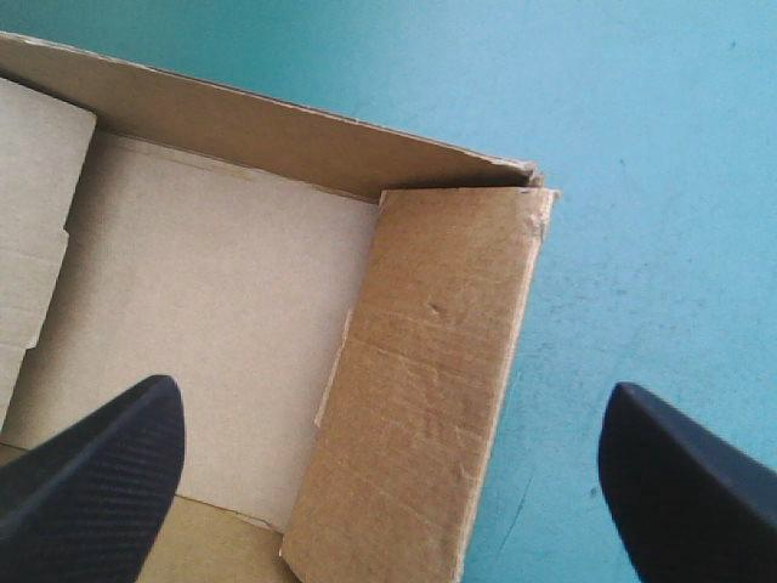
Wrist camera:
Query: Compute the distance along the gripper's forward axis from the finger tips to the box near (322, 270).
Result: 20.0 cm more.
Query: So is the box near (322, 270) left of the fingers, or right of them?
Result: Left.
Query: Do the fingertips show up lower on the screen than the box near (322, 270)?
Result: Yes.
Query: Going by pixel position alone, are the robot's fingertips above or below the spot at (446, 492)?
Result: The robot's fingertips appear above the spot at (446, 492) in the photo.
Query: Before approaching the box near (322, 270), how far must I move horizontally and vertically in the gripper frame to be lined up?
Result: Shift 3.7 cm left and 4.6 cm down.
